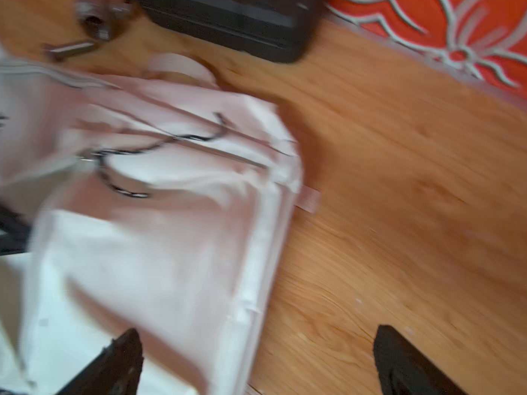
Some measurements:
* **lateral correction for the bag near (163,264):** Left
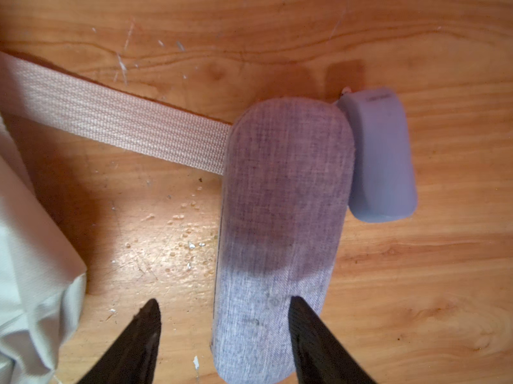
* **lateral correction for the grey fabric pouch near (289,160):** Right
